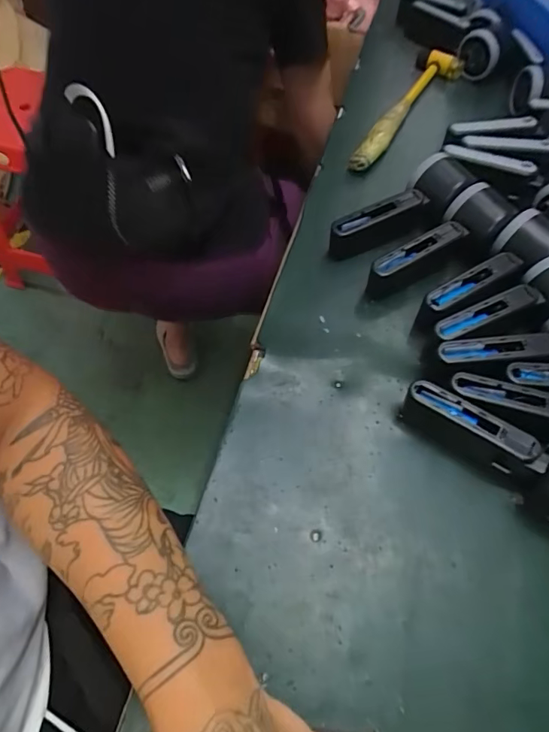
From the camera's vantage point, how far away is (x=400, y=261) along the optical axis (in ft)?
1.53

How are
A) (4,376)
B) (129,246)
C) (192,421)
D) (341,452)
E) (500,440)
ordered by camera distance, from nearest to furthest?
(4,376), (500,440), (341,452), (129,246), (192,421)

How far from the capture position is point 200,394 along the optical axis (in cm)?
122.0

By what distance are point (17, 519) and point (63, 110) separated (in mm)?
438

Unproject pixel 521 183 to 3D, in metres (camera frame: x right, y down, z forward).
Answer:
(0.269, -0.199, 0.520)

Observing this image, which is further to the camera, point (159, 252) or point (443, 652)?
point (159, 252)

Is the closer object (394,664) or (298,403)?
(394,664)

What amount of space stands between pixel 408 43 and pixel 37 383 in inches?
26.79

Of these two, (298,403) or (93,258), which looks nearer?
(298,403)

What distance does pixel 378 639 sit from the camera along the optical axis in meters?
0.33

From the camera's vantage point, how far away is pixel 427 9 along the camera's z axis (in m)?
0.67

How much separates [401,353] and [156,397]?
92.7cm

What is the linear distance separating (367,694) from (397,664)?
0.091 feet

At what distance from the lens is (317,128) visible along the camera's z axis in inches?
42.22

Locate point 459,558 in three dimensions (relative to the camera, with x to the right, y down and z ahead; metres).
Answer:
(0.139, 0.145, 0.361)

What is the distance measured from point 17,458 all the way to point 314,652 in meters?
0.24

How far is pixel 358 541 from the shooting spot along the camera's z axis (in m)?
0.36

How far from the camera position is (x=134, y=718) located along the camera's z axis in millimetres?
305

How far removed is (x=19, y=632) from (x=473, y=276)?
19.00 inches

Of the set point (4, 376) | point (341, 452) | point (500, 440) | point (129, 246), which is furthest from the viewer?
point (129, 246)

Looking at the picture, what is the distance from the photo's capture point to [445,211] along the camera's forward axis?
0.49 m

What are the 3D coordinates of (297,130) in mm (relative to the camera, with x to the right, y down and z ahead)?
(52, -536, 1086)

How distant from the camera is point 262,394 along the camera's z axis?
42.6 centimetres
